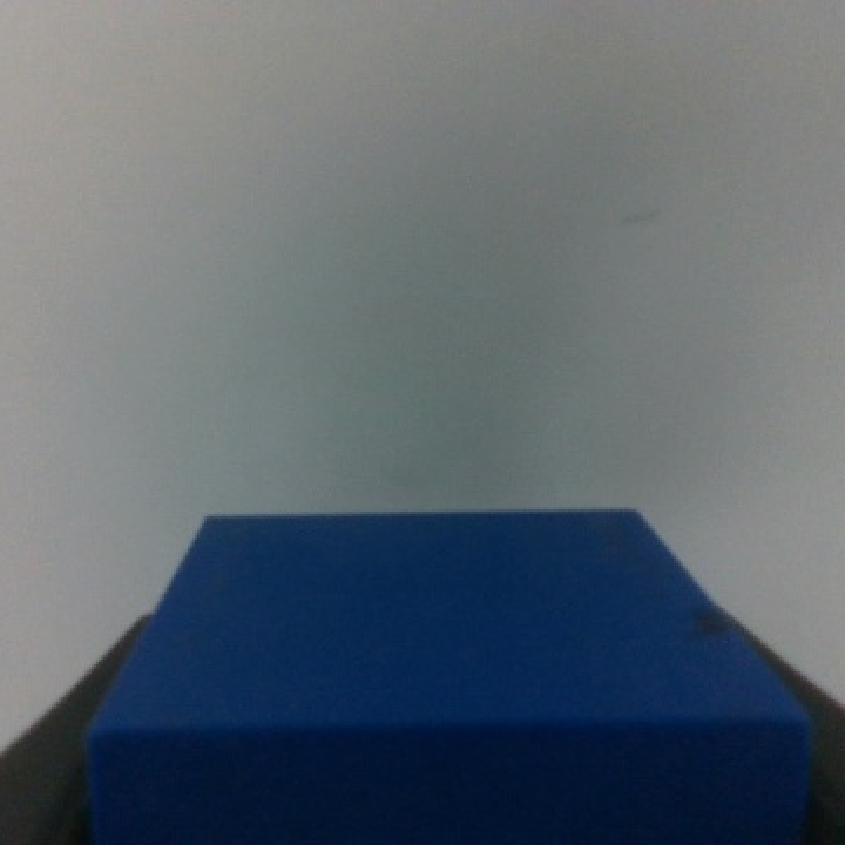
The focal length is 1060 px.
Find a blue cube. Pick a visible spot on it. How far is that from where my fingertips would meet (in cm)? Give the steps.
Where the fingertips would meet: pixel (424, 699), depth: about 11.9 cm
Blue cube: pixel (449, 684), depth: about 9.0 cm
Ahead = object depth - fingertip depth = 9.0 - 11.9 = -2.9 cm
Right of the fingertips: about 0.1 cm
Down from the fingertips: about -0.9 cm
Distance = sqrt(ahead^2 + right^2 + down^2) = sqrt((-2.9)^2 + 0.1^2 + (-0.9)^2) = 3.0 cm
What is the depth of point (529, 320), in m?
0.17
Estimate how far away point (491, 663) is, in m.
0.09
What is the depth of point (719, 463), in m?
0.17
